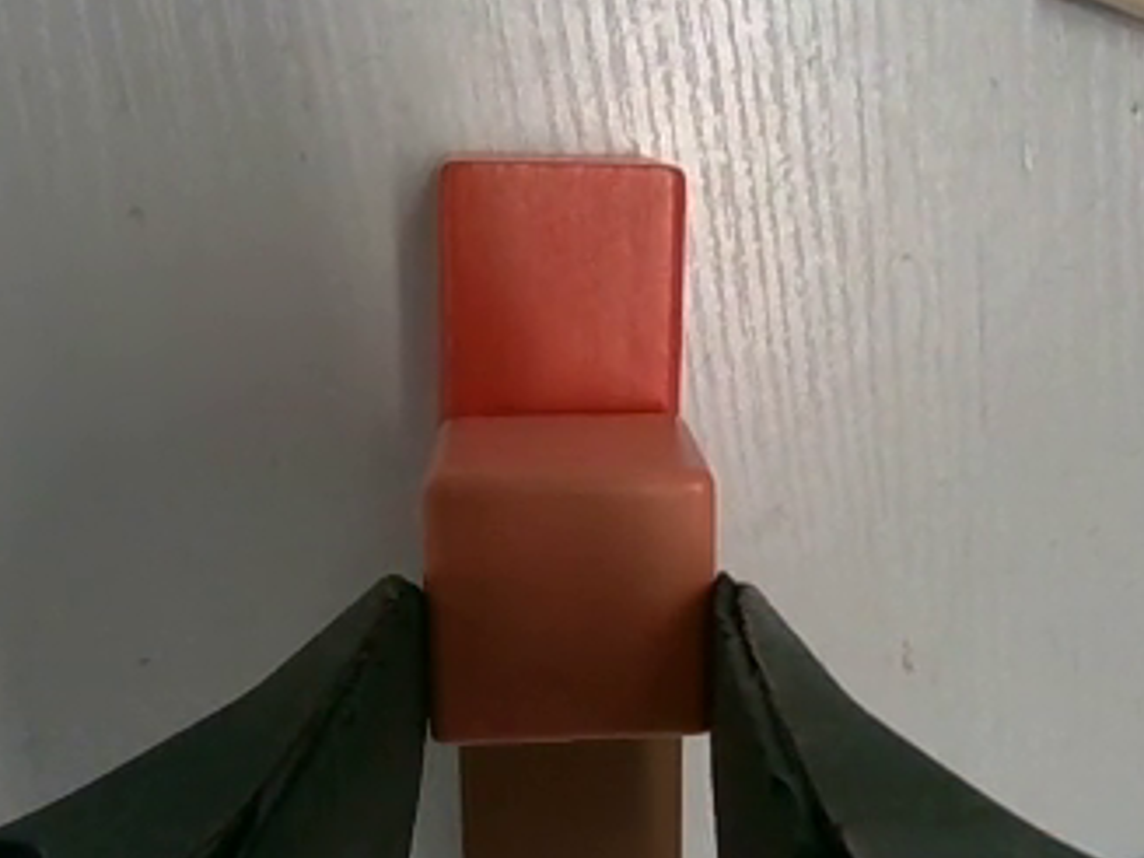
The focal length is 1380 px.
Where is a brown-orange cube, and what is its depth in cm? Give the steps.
Position in the image: (568, 523)
Opposite edges: (429, 581), (712, 574)
Span in the image = sqrt((712 - 429)^2 + (581 - 574)^2) = 283 px
Real span ≈ 3.0 cm
Distance from the camera = focal length * real span / span in the image = 1380 * 3.0 / 283 = 14.6 cm
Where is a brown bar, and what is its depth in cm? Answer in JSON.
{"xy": [568, 821], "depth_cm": 18.3}
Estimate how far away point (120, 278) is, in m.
0.188
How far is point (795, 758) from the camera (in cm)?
9.5
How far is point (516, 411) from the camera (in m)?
0.170
